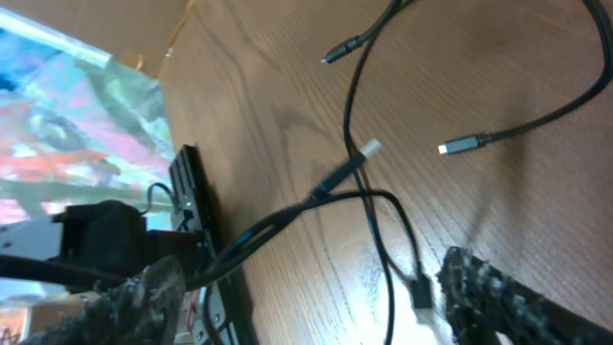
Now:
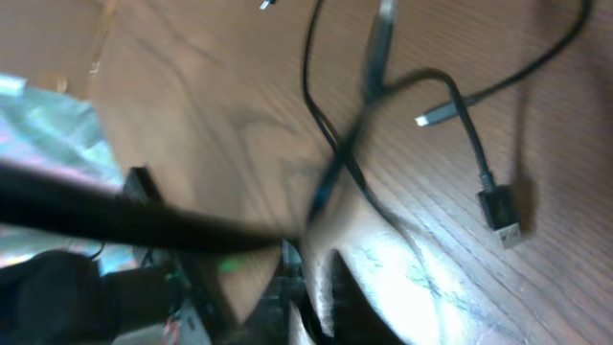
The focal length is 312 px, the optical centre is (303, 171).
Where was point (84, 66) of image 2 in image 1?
[161, 49]
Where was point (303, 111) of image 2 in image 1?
[341, 122]
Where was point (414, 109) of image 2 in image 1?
[437, 138]
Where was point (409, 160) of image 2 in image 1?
[426, 182]
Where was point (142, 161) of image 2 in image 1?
[193, 141]
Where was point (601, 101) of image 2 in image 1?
[606, 159]
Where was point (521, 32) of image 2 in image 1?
[547, 84]
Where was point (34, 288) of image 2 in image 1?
[97, 228]
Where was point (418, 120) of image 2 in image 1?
[439, 148]
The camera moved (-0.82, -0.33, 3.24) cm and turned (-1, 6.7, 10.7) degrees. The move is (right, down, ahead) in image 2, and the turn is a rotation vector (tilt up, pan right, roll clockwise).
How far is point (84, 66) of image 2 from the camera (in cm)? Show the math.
Same point in image 1: (161, 49)
Lens distortion: small
With the camera's turn undone = (161, 49) rotated by (1, -6.7, -10.7) degrees = (90, 68)
Shift in x = 90 - 84 = 6 px, too small to triangulate
Estimated depth: about 65.7 cm
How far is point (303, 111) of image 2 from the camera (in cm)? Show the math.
Same point in image 1: (341, 122)
Lens distortion: small
With the camera's turn undone = (341, 122) rotated by (1, -6.7, -10.7) degrees = (294, 114)
Shift in x = 294 - 303 = -9 px, too small to triangulate
Estimated depth: about 28.0 cm
